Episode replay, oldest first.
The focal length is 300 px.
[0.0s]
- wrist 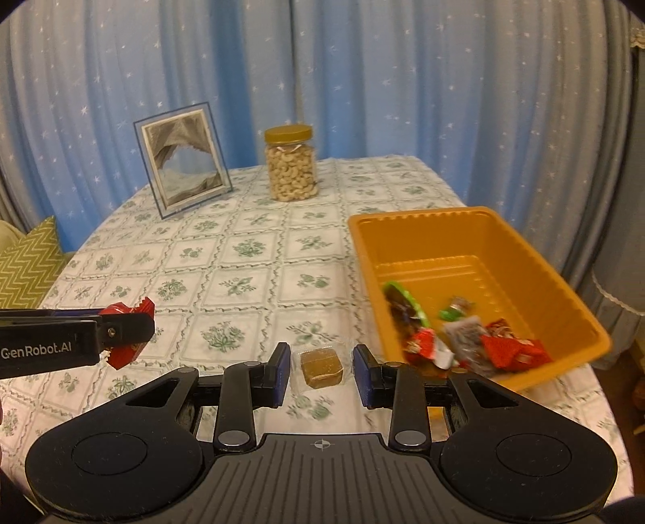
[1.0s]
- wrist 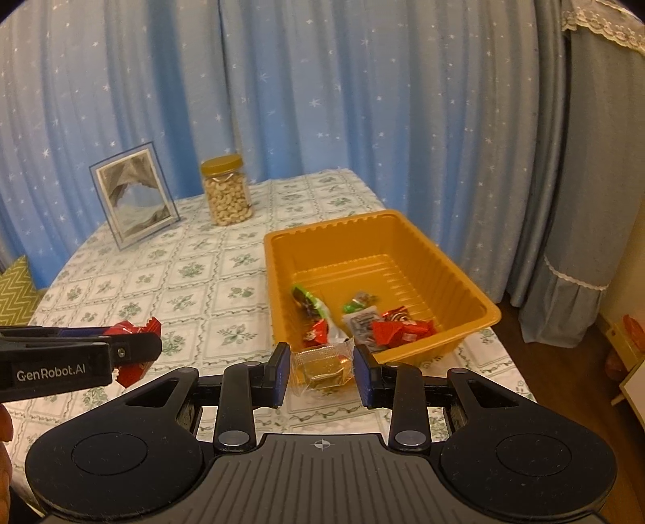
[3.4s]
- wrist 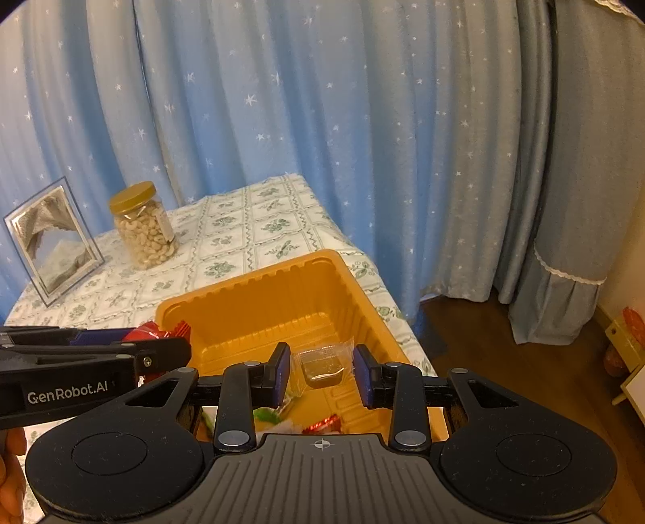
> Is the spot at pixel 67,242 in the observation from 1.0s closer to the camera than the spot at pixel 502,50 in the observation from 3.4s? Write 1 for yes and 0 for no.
0
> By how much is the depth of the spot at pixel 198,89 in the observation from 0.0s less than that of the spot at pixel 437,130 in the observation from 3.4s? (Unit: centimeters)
13.5
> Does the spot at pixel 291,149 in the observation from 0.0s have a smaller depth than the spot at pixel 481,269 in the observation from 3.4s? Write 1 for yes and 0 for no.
1
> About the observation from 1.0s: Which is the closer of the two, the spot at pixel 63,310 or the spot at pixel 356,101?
spot at pixel 63,310
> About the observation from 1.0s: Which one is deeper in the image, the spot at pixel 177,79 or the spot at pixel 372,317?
spot at pixel 177,79
